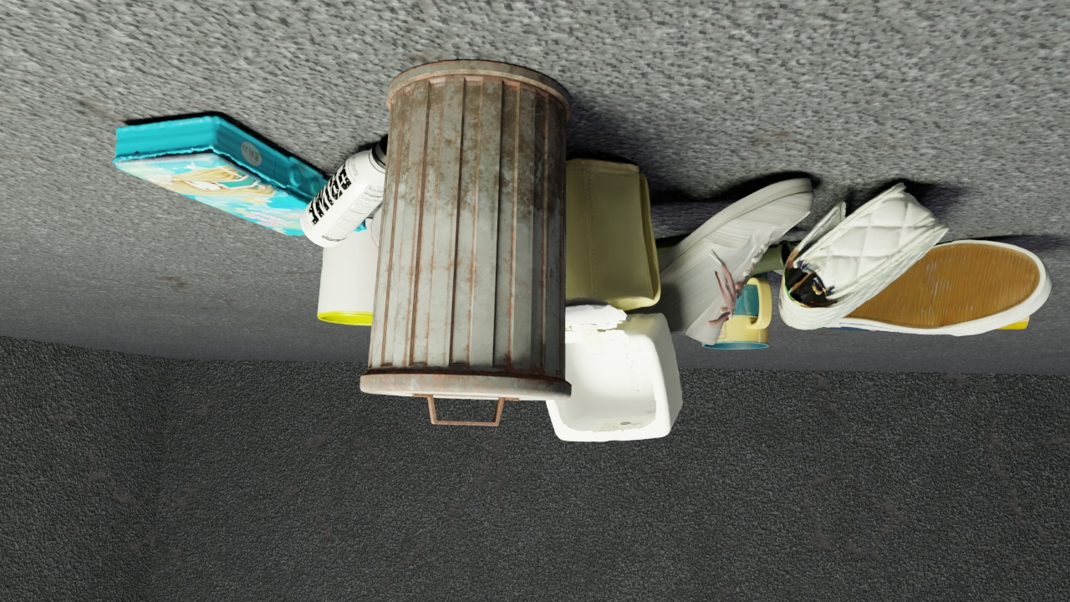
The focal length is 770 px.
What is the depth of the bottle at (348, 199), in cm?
60.6
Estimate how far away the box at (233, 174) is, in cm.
65.0
